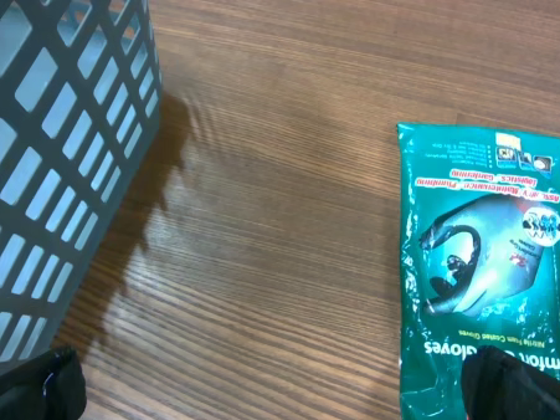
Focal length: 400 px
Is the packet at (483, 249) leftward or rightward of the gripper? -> Right.
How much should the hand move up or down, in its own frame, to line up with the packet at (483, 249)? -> 3.1 in down.
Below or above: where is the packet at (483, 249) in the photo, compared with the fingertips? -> Above.
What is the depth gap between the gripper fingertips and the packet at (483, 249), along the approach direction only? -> 7.7 in.
